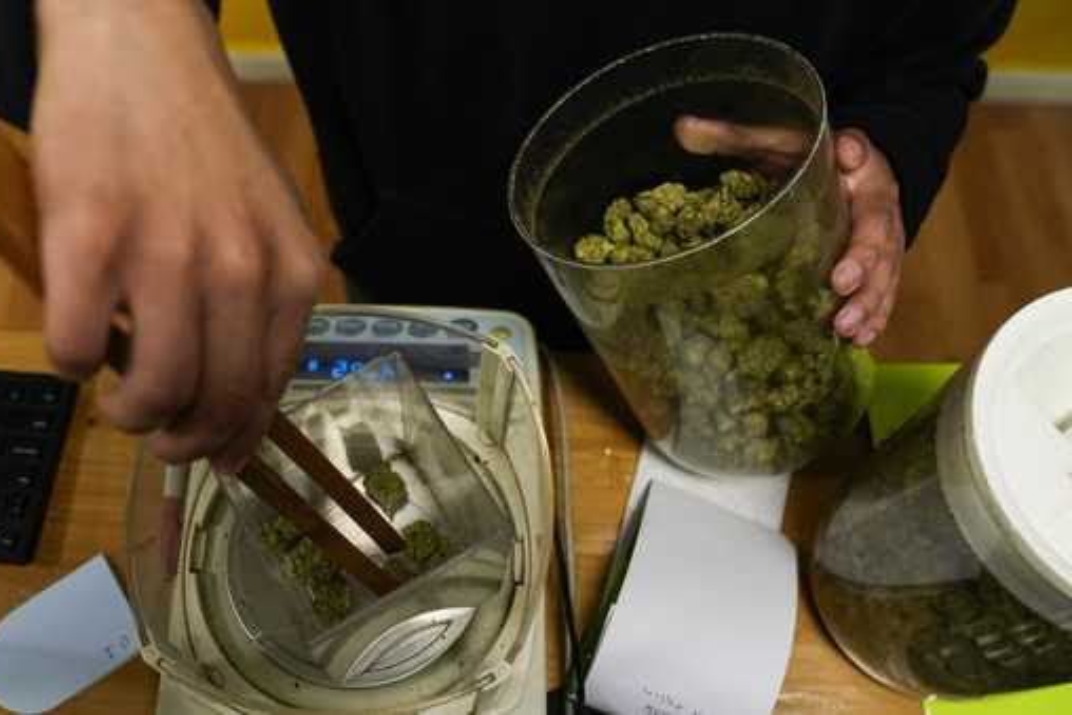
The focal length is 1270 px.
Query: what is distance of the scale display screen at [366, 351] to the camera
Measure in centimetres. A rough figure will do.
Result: 64cm
